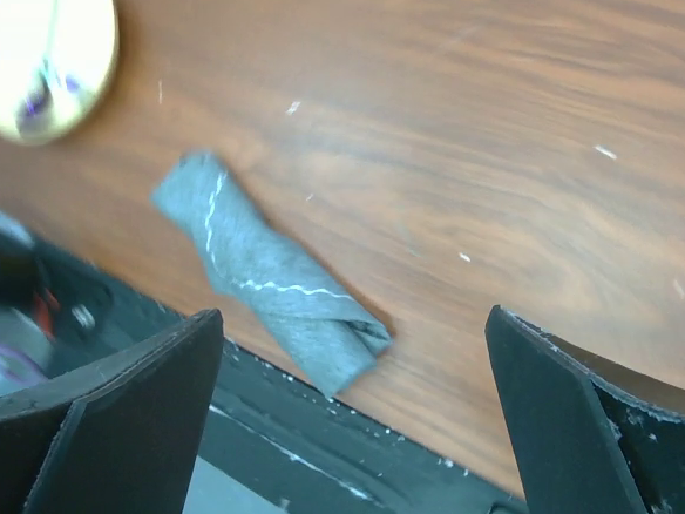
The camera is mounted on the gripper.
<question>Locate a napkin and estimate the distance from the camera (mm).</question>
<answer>(272, 283), 397 millimetres</answer>
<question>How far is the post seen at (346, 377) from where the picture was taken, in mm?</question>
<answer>can't see any post</answer>
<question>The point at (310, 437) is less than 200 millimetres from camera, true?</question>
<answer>no</answer>
